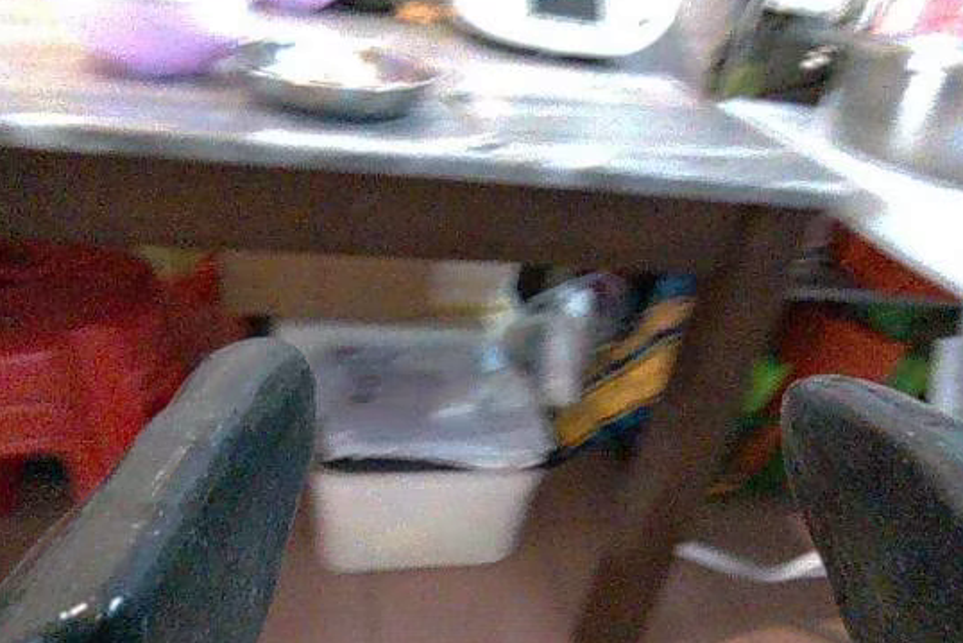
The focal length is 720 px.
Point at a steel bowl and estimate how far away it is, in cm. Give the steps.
Pixel: (326, 94)
Edge pixels: (247, 80), (432, 84)
Size in pixels = sqrt((432 - 247)^2 + (84 - 80)^2) = 185 px
Real size ≈ 13.1 cm
Distance = focal length * real size / size in pixels = 720 * 13.1 / 185 = 51.0 cm
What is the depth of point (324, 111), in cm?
51.5
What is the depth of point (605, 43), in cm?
86.0
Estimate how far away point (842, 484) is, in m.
0.087
